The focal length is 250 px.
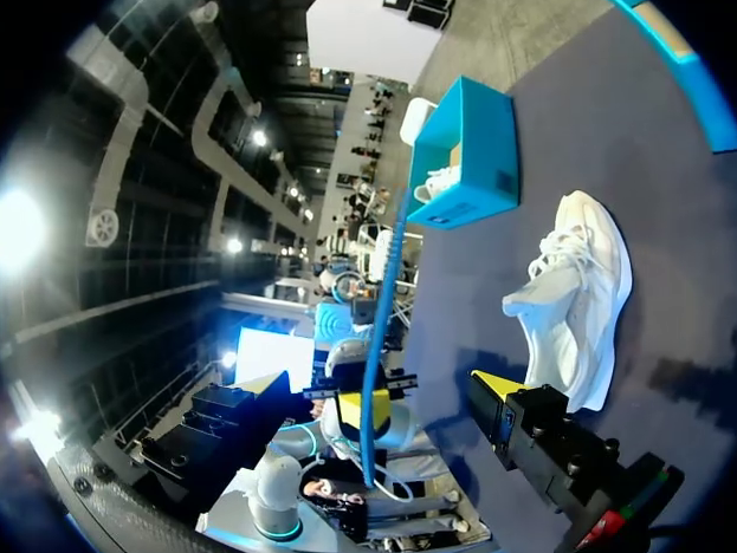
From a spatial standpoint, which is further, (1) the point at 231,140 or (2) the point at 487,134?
(1) the point at 231,140

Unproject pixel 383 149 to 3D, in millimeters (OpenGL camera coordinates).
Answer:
(401, 3623, -6437)

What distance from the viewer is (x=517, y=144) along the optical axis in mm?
412

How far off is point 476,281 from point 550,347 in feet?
1.071

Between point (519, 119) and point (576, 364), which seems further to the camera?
point (519, 119)

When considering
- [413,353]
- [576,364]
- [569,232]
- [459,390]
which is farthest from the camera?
[413,353]

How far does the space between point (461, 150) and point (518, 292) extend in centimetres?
31.2

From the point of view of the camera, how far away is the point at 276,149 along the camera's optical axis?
709.2 cm

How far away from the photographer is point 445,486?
1569 millimetres

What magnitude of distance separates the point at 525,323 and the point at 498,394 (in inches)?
8.35

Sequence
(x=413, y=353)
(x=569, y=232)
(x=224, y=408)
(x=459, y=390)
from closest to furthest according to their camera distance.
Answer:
(x=224, y=408) → (x=569, y=232) → (x=459, y=390) → (x=413, y=353)

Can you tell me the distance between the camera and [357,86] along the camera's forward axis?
5775mm

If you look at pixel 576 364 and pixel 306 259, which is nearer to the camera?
pixel 576 364

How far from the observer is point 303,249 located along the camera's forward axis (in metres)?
7.551

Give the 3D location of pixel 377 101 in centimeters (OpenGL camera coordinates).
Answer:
(20.8, 518.3, -602.2)

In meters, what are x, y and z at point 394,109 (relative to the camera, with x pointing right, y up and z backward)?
(0.687, 4.860, -6.022)

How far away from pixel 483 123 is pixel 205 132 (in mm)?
6398

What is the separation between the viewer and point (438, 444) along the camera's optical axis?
0.566 metres

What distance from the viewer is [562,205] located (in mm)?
242

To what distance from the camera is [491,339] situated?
0.459m

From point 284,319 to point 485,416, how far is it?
7042 millimetres

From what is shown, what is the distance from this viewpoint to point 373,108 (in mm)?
6181

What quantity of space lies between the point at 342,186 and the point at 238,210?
126.48 inches
